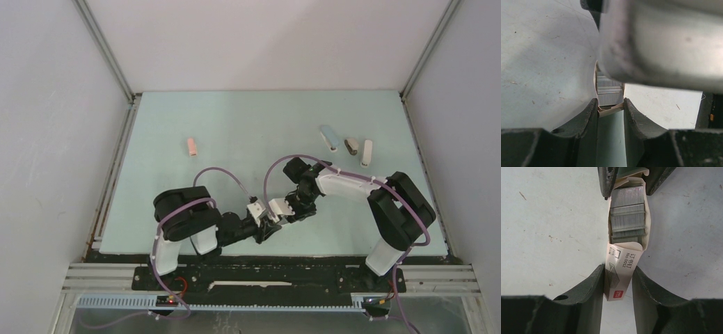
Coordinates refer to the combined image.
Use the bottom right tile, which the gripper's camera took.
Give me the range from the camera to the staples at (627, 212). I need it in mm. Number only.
110
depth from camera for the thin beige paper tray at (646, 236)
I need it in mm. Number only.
116
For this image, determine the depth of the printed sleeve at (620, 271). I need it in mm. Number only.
127
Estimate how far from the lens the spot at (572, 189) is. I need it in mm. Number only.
118
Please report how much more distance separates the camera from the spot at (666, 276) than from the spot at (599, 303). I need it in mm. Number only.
59
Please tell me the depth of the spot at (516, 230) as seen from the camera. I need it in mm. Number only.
138
